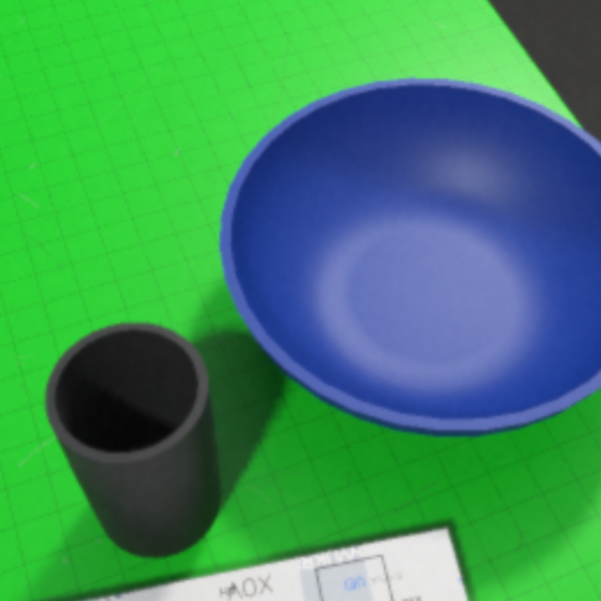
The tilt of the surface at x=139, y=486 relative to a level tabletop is 89°.
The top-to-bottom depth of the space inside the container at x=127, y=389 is 5 centimetres.
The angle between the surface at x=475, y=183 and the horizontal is 37°.
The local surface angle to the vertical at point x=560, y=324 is 58°.
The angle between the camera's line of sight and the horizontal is 56°.
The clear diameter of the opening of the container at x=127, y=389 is 3 centimetres.
